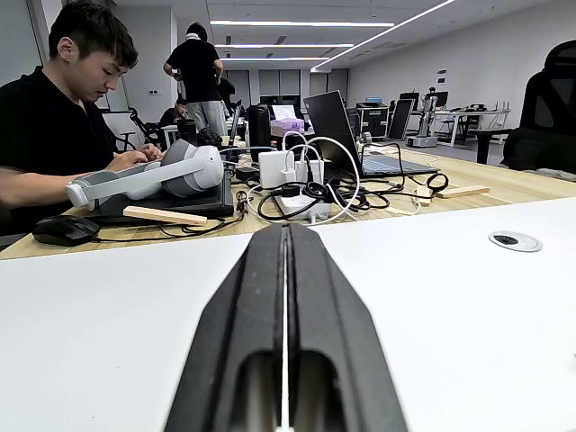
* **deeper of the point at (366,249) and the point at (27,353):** point at (366,249)
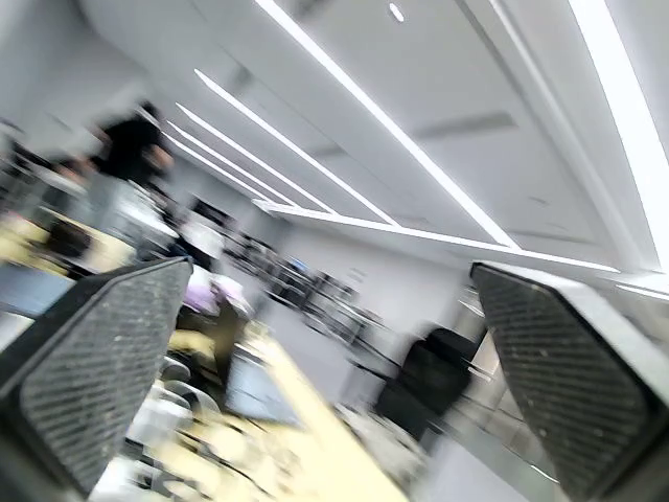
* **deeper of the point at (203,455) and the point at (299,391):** point at (299,391)
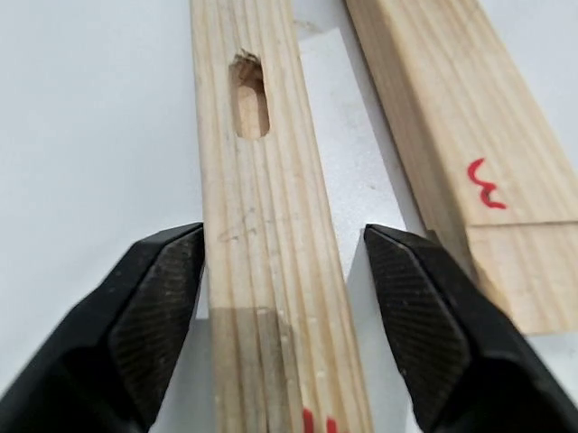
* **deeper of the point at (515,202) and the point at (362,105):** point at (362,105)
